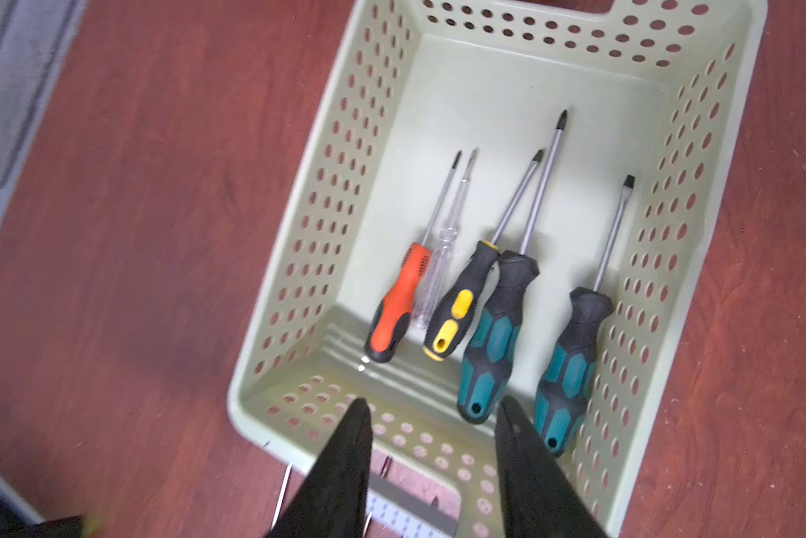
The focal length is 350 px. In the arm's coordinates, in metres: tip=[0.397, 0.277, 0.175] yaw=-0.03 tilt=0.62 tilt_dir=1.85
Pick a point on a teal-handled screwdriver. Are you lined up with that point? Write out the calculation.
Teal-handled screwdriver: at (486, 369)
Going straight down, the gripper lands at: (487, 331)
Gap right in the image ≈ 0.000 m
Gap up in the image ≈ -0.021 m
Image right, in the arm's axes = (cos(yaw), sin(yaw)) = (cos(-0.03), sin(-0.03)) = (1.000, -0.030)
Image up, in the arm's axes = (-sin(yaw), cos(yaw)) = (0.030, 1.000)
Move = gap right · image right + gap up · image up = 0.000 · (1.000, -0.030) + (-0.021) · (0.030, 1.000) = (-0.001, -0.021) m
Goal = tip + move = (0.397, 0.277) + (-0.001, -0.021) = (0.396, 0.256) m
Distance to move = √((-0.001)² + (-0.021)²) = 0.021 m
Lined up (within 0.02 m)? 0.021 ≥ 0.02, so no
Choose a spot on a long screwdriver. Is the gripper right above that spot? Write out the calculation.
Long screwdriver: at (392, 316)
Going straight down, the gripper lands at: (487, 331)
Gap right in the image ≈ -0.066 m
Gap up in the image ≈ 0.006 m
Image right, in the arm's axes = (cos(yaw), sin(yaw)) = (cos(-0.03), sin(-0.03)) = (1.000, -0.030)
Image up, in the arm's axes = (-sin(yaw), cos(yaw)) = (0.030, 1.000)
Move = gap right · image right + gap up · image up = -0.066 · (1.000, -0.030) + 0.006 · (0.030, 1.000) = (-0.066, 0.008) m
Goal = tip + move = (0.397, 0.277) + (-0.066, 0.008) = (0.331, 0.285) m
Distance to move = √((-0.066)² + 0.008²) = 0.066 m
Lined up (within 0.02 m)? 0.066 ≥ 0.02, so no
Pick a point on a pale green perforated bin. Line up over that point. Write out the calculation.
Pale green perforated bin: at (461, 70)
Going straight down, the gripper lands at: (487, 331)
Gap right in the image ≈ -0.021 m
Gap up in the image ≈ 0.183 m
Image right, in the arm's axes = (cos(yaw), sin(yaw)) = (cos(-0.03), sin(-0.03)) = (1.000, -0.030)
Image up, in the arm's axes = (-sin(yaw), cos(yaw)) = (0.030, 1.000)
Move = gap right · image right + gap up · image up = -0.021 · (1.000, -0.030) + 0.183 · (0.030, 1.000) = (-0.016, 0.184) m
Goal = tip + move = (0.397, 0.277) + (-0.016, 0.184) = (0.381, 0.461) m
Distance to move = √((-0.016)² + 0.184²) = 0.185 m
Already lined up (within 0.02 m)? 0.185 ≥ 0.02, so no
